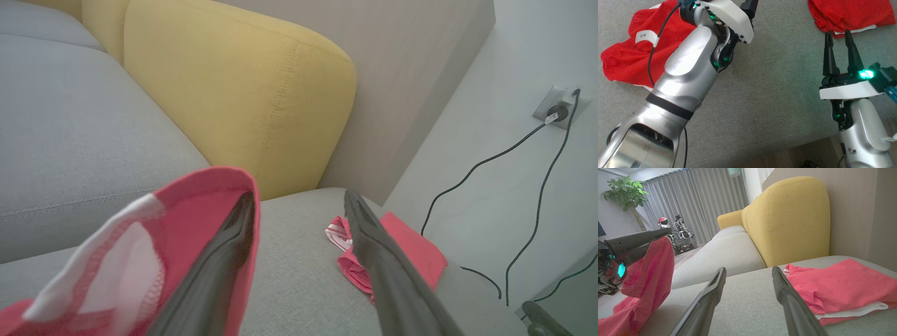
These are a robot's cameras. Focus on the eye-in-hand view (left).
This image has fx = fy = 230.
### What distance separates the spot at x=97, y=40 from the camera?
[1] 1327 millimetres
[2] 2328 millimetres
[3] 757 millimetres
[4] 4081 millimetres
1

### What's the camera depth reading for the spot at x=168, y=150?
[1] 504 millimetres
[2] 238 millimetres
1

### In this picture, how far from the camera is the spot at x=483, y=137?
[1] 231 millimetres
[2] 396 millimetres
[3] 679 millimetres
3

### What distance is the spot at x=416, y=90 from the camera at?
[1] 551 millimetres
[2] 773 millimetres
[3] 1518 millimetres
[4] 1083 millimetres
1

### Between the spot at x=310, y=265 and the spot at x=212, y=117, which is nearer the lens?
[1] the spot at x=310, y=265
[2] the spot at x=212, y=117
1

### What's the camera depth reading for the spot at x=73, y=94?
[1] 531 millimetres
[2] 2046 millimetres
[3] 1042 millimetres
1

